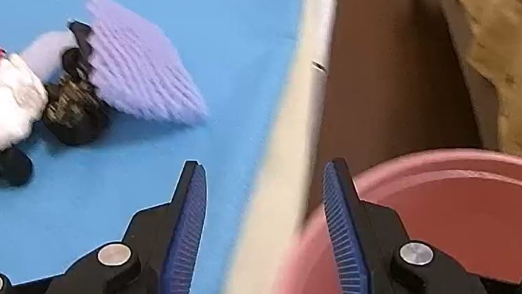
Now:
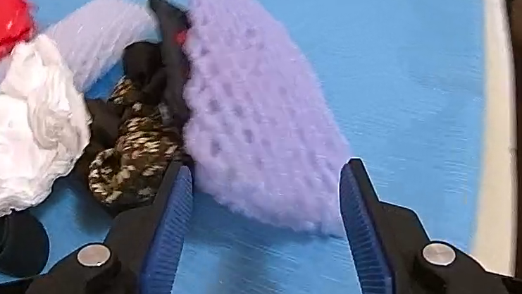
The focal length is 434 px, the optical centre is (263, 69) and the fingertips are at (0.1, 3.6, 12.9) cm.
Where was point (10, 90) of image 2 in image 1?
[1, 83]
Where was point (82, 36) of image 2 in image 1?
[37, 56]
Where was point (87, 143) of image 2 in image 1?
[46, 102]
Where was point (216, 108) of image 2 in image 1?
[104, 66]
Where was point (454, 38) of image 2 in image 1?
[278, 7]
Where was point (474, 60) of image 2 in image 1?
[291, 18]
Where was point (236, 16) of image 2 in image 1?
[118, 22]
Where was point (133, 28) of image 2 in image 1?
[64, 44]
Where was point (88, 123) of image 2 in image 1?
[45, 93]
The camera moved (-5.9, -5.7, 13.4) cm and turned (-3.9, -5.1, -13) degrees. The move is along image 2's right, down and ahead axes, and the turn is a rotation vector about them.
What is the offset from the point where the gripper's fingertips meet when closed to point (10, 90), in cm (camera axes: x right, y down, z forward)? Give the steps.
Same point in image 1: (1, 83)
Lens distortion: too large to triangulate
Depth ≈ 15.0 cm
Right of the camera ≈ -10.0 cm
Down from the camera ≈ 0.8 cm
From the fingertips = (right, down, depth) - fingertips = (-10.0, 0.8, 15.0) - (0.1, 3.6, 12.9) = (-10.1, -2.8, 2.1) cm
If I closed now, would that point be between the fingertips? no
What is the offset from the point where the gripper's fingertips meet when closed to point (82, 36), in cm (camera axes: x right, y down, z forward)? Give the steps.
Same point in image 1: (37, 56)
Lens distortion: too large to triangulate
Depth ≈ 21.4 cm
Right of the camera ≈ -9.5 cm
Down from the camera ≈ -1.8 cm
From the fingertips = (right, down, depth) - fingertips = (-9.5, -1.8, 21.4) - (0.1, 3.6, 12.9) = (-9.6, -5.4, 8.5) cm
If I closed now, would that point be between the fingertips? no
